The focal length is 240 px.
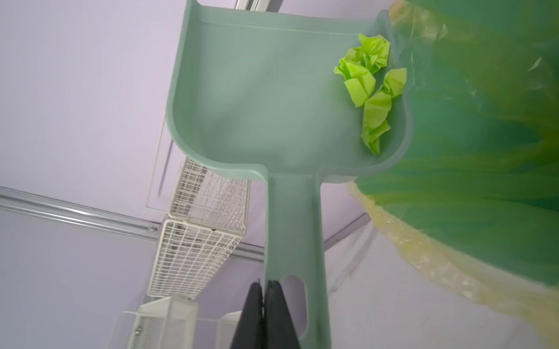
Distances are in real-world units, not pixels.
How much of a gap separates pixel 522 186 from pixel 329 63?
21.8 centimetres

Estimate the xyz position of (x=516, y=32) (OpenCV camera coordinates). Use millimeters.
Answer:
(200, -112, 206)

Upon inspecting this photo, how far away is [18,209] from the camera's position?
475mm

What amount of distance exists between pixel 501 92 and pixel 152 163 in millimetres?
487

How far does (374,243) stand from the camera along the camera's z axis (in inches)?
20.05

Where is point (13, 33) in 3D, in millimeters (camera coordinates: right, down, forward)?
(-319, -159, 259)

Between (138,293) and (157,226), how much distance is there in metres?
0.141

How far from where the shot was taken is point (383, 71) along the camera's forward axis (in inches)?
6.29

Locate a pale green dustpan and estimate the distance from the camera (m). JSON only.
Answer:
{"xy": [264, 93], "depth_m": 0.161}

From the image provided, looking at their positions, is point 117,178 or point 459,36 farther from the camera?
point 117,178

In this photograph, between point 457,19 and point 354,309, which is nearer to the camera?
point 457,19

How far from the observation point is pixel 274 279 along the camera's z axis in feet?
0.308

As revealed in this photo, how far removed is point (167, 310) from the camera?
1.281 ft

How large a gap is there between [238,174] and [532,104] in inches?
11.31

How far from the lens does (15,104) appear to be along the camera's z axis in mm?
329

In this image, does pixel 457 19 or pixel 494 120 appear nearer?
pixel 457 19

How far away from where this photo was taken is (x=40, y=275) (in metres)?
0.447

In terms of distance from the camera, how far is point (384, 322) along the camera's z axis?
44.5cm

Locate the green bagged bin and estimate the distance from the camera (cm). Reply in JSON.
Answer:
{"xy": [505, 129], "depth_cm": 23.8}
